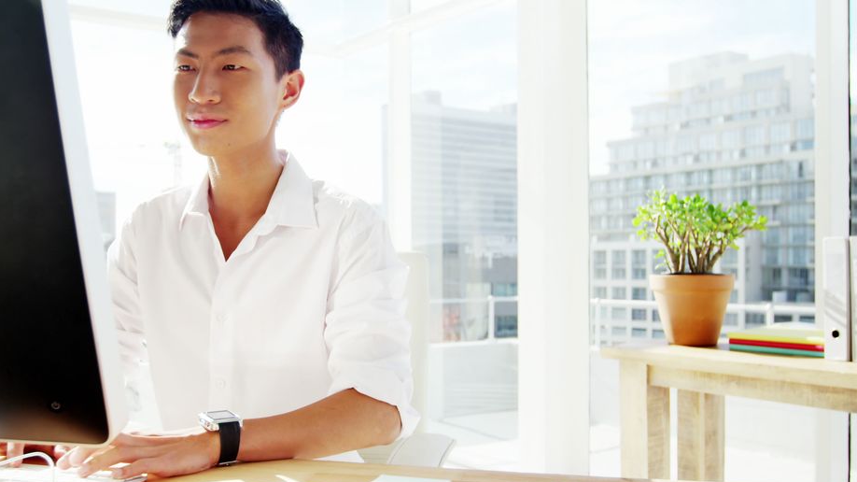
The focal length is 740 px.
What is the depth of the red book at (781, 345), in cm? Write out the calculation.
Edges: (729, 341), (823, 348)
Real span ≈ 23.7 cm
Apparent span = sqrt((823 - 729)^2 + (348 - 341)^2) = 94 px
Distance = focal length * real span / apparent span = 740 * 23.7 / 94 = 186.6 cm
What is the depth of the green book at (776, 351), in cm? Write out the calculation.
Edges: (729, 347), (823, 354)
Real span ≈ 23.6 cm
Apparent span = sqrt((823 - 729)^2 + (354 - 347)^2) = 94 px
Distance = focal length * real span / apparent span = 740 * 23.6 / 94 = 185.8 cm
